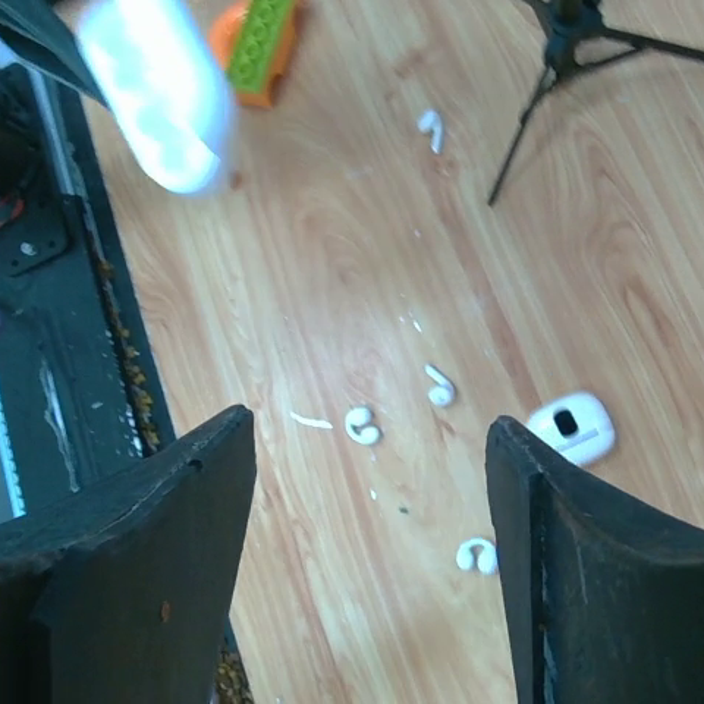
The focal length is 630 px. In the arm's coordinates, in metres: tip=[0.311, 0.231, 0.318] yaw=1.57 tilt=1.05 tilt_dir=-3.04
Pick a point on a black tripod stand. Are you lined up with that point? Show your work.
Black tripod stand: pixel (584, 30)
Where the gripper would land if lowered straight down: (471, 442)
Offset right in the image ≈ 0.084 m
Offset up in the image ≈ 0.254 m
Image right, in the arm's axes = (cos(yaw), sin(yaw)) = (cos(1.57), sin(1.57)) = (0.001, 1.000)
Image up, in the arm's axes = (-sin(yaw), cos(yaw)) = (-1.000, 0.001)
Move = offset right * image right + offset up * image up = 0.084 * (0.001, 1.000) + 0.254 * (-1.000, 0.001) = (-0.254, 0.084) m
New position = tip + move = (0.311, 0.231) + (-0.254, 0.084) = (0.057, 0.315) m
Distance to move = sqrt((-0.254)^2 + 0.084^2) = 0.268 m
Lined up (within 0.02 m)? 0.268 >= 0.02, so no
